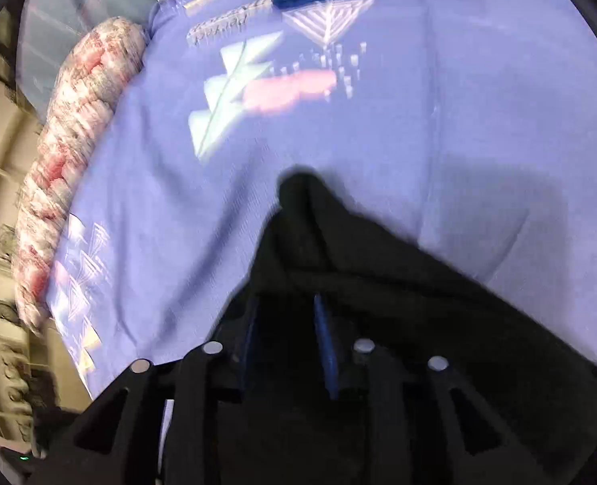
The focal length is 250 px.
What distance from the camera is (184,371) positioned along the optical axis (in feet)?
0.202

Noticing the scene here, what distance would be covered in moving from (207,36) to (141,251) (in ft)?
0.983

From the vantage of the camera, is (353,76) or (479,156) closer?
(479,156)

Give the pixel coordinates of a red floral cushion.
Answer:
(68, 149)

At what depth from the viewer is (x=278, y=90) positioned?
17.2 cm

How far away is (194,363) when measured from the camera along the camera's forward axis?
6.5 centimetres

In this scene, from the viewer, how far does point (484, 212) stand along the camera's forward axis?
0.093 m

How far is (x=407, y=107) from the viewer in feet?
0.397

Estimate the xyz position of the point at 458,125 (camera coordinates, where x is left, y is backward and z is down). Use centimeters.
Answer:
(-9.0, -10.5, -6.5)

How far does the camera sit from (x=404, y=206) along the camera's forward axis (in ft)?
0.369

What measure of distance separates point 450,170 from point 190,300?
18.5 cm

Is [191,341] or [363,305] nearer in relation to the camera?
[363,305]

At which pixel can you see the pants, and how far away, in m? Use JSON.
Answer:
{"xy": [413, 298], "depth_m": 0.097}

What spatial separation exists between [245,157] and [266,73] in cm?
9.2

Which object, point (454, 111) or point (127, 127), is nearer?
point (454, 111)

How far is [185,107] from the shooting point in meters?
0.232

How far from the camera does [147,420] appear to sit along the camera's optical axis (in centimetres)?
4.6

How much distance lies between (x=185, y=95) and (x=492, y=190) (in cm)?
31.5

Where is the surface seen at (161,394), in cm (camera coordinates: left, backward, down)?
(4.5, -6.0, 5.0)
